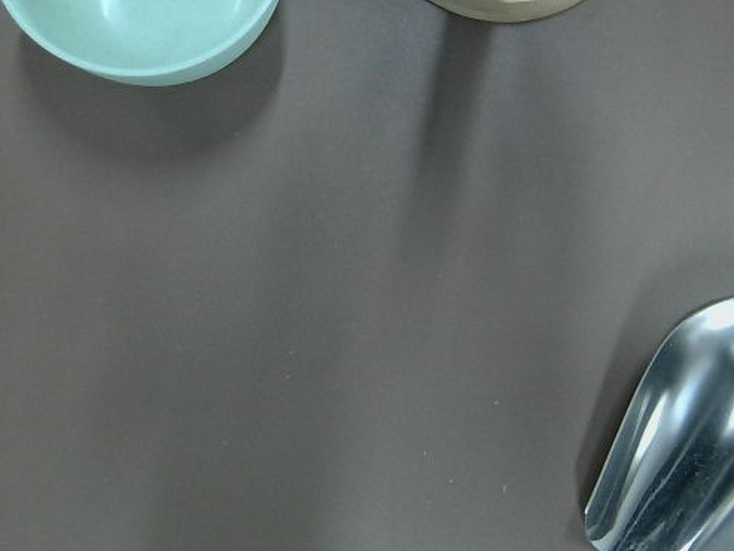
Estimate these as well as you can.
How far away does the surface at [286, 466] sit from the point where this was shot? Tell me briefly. I'd estimate 33.9 centimetres.
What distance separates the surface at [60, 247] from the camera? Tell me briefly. Around 35.2 centimetres.
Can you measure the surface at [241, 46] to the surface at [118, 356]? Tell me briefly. It comes to 16.2 centimetres.
